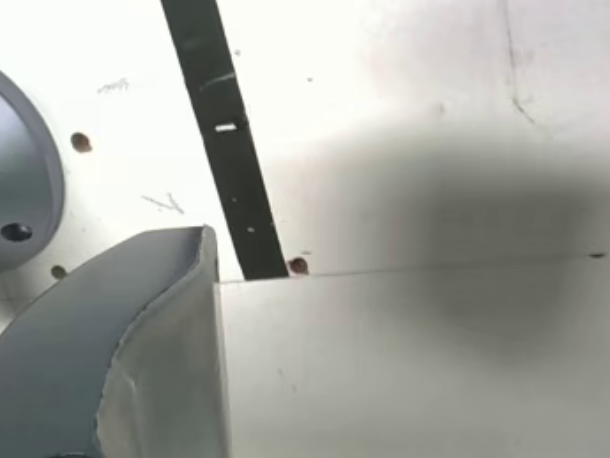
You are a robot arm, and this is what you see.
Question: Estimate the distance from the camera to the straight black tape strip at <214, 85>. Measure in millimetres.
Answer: That's 259mm.

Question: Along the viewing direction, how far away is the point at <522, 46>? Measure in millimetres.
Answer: Its depth is about 239mm.

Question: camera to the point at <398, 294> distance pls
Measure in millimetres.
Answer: Roughly 290mm from the viewpoint.

